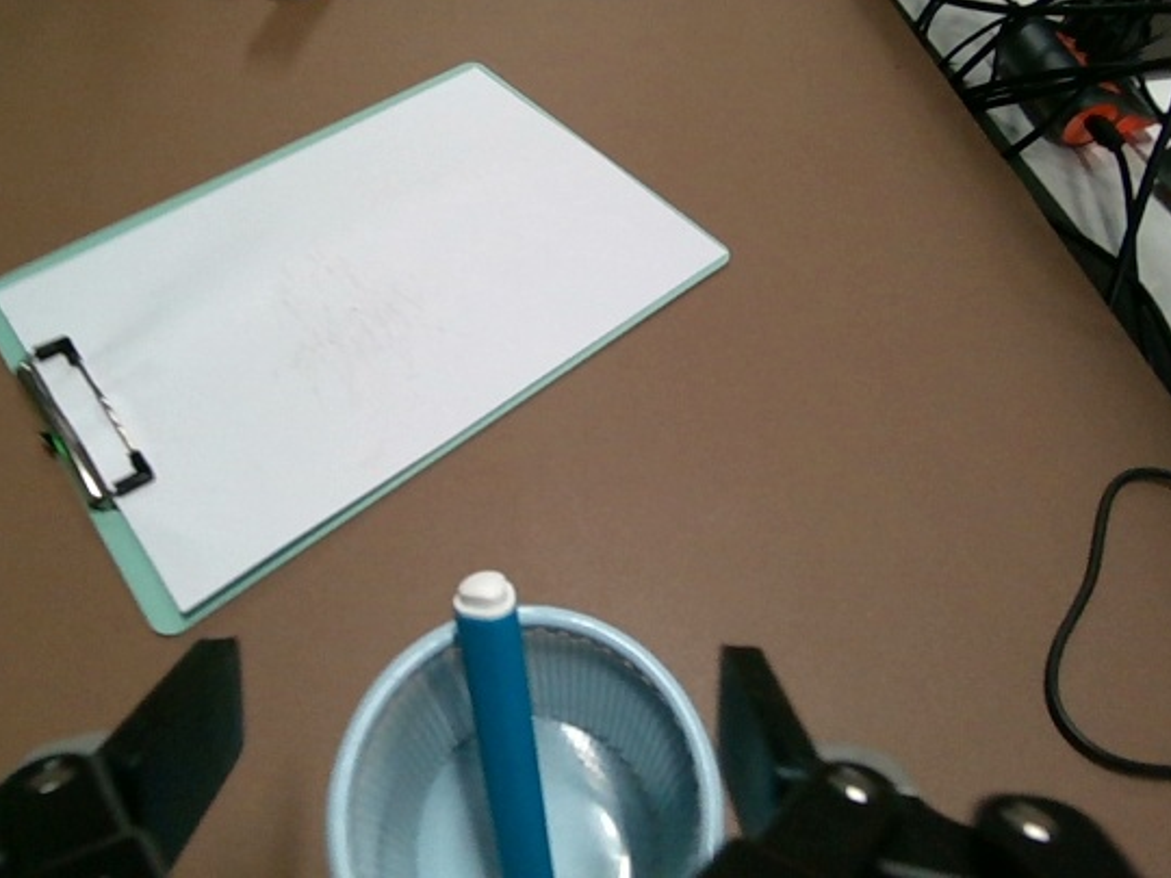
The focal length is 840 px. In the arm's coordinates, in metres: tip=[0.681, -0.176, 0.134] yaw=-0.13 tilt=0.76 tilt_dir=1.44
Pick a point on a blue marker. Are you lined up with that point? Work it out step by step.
Blue marker: at (486, 601)
Where the gripper would land, going straight down: (498, 731)
Gap right in the image ≈ -0.002 m
Gap up in the image ≈ 0.022 m
Image right, in the arm's axes = (cos(yaw), sin(yaw)) = (cos(-0.13), sin(-0.13)) = (0.992, -0.130)
Image up, in the arm's axes = (-sin(yaw), cos(yaw)) = (0.130, 0.992)
Move = gap right × image right + gap up × image up = -0.002 × (0.992, -0.130) + 0.022 × (0.130, 0.992) = (0.001, 0.022) m
New position = tip + move = (0.681, -0.176) + (0.001, 0.022) = (0.682, -0.154) m
Length of the move = √(0.001² + 0.022²) = 0.022 m
Lined up (within 0.02 m)? 0.022 ≥ 0.02, so no
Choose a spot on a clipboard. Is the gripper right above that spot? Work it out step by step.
Clipboard: at (250, 356)
Where the gripper would land, going straight down: (498, 731)
Gap right in the image ≈ -0.120 m
Gap up in the image ≈ 0.184 m
Image right, in the arm's axes = (cos(yaw), sin(yaw)) = (cos(-0.13), sin(-0.13)) = (0.992, -0.130)
Image up, in the arm's axes = (-sin(yaw), cos(yaw)) = (0.130, 0.992)
Move = gap right × image right + gap up × image up = -0.120 × (0.992, -0.130) + 0.184 × (0.130, 0.992) = (-0.095, 0.198) m
New position = tip + move = (0.681, -0.176) + (-0.095, 0.198) = (0.586, 0.022) m
Length of the move = √((-0.095)² + 0.198²) = 0.220 m
Lined up (within 0.02 m)? 0.220 ≥ 0.02, so no
